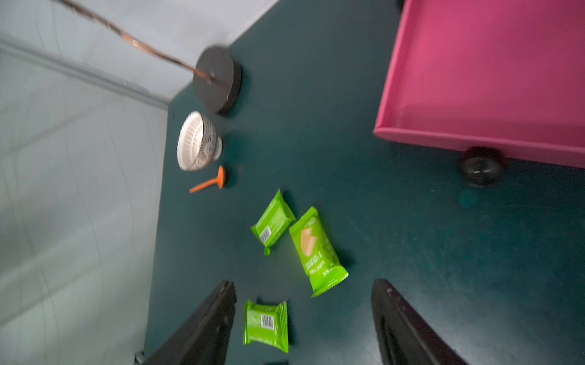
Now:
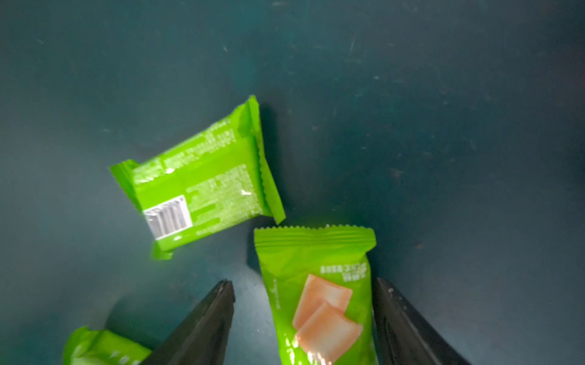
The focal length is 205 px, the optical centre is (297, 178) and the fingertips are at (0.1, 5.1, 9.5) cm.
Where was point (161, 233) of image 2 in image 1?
[264, 241]
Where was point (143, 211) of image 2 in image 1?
[259, 236]
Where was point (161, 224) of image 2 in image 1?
[264, 238]
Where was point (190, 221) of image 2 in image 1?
[271, 233]
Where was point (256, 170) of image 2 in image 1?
[281, 206]
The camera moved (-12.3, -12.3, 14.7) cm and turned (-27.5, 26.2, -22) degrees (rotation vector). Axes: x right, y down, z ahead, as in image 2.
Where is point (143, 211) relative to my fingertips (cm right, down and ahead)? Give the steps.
In image 1: (259, 236)
Lens distortion: small, but non-square pixels can throw off triangulation
Depth ≈ 9.4 cm
Right of the camera = (x - centre x) * depth / focal length = (143 - 297) * 9.4 / 205 = -7.1 cm
Down from the camera = (y - centre y) * depth / focal length = (211 - 178) * 9.4 / 205 = 1.5 cm
From the fingertips = (right, down, depth) - fingertips = (-7.1, 1.5, 9.4) - (0.1, 5.1, 9.5) = (-7.2, -3.6, -0.1) cm
Between the fingers? no
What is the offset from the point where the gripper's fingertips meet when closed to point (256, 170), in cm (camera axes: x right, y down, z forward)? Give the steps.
In image 1: (281, 206)
Lens distortion: small
With the camera's turn undone = (281, 206) rotated by (27.5, -26.2, 22) degrees = (181, 69)
Shift in y = 69 - 170 = -101 px
Pixels from centre = 69 - 178 = -109 px
Depth = (focal length * move down - pixels from centre * move ahead) / shift = (205 * (-12.3) - (-109) * 14.7) / (-101) = (-2521.5 - (-1602.3)) / (-101) = -919.2 / (-101) = 9.1 cm
Right of the camera = (x - centre x) * depth / focal length = (256 - 297) * 9.1 / 205 = -1.8 cm
Down from the camera = (y - centre y) * depth / focal length = (170 - 178) * 9.1 / 205 = -0.4 cm
From the fingertips = (right, down, depth) - fingertips = (-1.8, -0.4, 9.1) - (0.1, 5.1, 9.5) = (-1.9, -5.5, -0.4) cm
Between the fingers? no
